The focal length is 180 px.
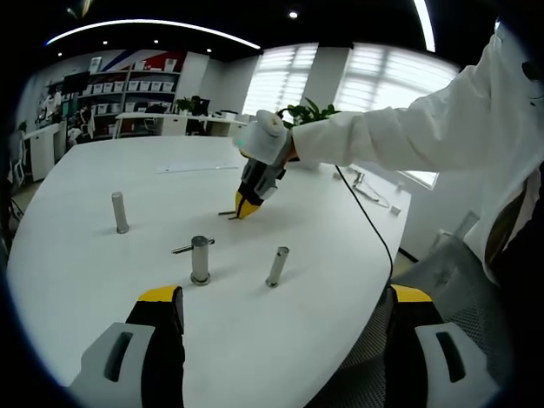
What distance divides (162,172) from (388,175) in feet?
7.624

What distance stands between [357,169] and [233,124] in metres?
2.298

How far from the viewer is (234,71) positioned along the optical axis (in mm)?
4092

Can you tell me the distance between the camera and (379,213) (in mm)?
621

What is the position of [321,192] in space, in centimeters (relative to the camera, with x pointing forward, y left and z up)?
(63.9, -17.8, 4.1)

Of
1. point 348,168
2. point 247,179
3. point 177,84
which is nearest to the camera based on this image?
point 247,179

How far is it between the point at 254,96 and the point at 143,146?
3733 millimetres

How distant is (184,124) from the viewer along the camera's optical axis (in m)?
2.396

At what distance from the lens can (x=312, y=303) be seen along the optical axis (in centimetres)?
21.8

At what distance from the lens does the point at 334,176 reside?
95.1 centimetres

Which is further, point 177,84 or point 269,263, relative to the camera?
point 177,84

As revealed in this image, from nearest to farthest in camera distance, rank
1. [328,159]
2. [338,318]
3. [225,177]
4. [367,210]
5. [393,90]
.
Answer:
1. [338,318]
2. [328,159]
3. [225,177]
4. [367,210]
5. [393,90]

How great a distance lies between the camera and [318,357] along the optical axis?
146 millimetres

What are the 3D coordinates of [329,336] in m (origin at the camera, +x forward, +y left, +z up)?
(0.173, -0.068, -0.161)

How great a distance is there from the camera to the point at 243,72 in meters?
3.819

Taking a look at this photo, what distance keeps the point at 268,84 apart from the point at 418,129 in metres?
3.958

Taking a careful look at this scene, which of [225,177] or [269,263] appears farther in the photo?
[225,177]

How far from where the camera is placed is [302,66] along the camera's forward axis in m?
2.663

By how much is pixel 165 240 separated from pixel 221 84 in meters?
5.789

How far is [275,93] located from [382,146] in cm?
364.8

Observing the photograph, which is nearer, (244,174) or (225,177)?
(244,174)

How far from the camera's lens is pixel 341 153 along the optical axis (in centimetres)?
28.6

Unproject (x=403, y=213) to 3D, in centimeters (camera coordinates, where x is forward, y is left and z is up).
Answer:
(74.2, -65.1, -4.4)
